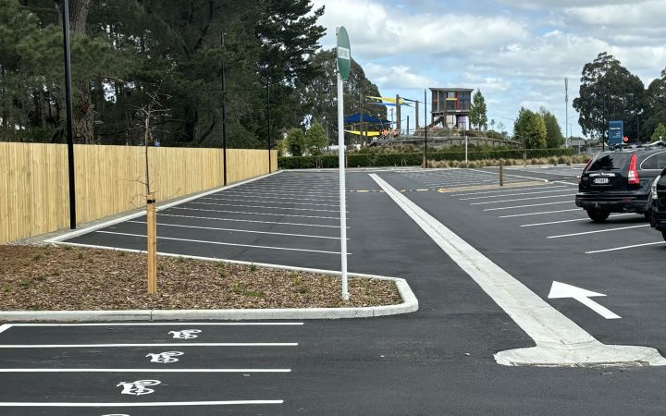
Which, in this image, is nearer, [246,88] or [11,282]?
[11,282]

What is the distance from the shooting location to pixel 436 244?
16328 millimetres

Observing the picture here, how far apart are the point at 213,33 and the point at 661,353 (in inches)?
1873

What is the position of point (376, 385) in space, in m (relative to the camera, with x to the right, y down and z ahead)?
(0.34, 1.41, 6.34)

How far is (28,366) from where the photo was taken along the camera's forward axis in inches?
276

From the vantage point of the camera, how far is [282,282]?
11.2 metres

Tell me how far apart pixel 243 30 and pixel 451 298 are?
53.3 metres

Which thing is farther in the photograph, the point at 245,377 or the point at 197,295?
the point at 197,295

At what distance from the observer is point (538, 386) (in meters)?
6.26

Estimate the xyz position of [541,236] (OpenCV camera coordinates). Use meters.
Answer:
(4.66, 0.63, 17.83)

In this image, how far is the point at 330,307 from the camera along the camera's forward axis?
941 cm

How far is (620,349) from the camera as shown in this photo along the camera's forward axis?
24.1 ft

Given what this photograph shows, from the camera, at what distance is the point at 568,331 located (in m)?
8.20

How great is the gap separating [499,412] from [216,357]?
2.82 meters

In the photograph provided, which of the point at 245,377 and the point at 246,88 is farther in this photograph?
the point at 246,88

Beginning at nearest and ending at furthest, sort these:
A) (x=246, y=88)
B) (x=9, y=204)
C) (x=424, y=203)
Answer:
1. (x=9, y=204)
2. (x=424, y=203)
3. (x=246, y=88)

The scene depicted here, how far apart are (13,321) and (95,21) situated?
44119 mm

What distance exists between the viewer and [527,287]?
1098 centimetres

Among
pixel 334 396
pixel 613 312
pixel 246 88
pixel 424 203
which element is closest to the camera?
pixel 334 396

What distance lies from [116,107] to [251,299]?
136ft

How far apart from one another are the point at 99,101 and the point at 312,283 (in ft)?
139

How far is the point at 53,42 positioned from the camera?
65.1 ft

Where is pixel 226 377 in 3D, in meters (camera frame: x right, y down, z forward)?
(-0.88, 1.40, 6.60)
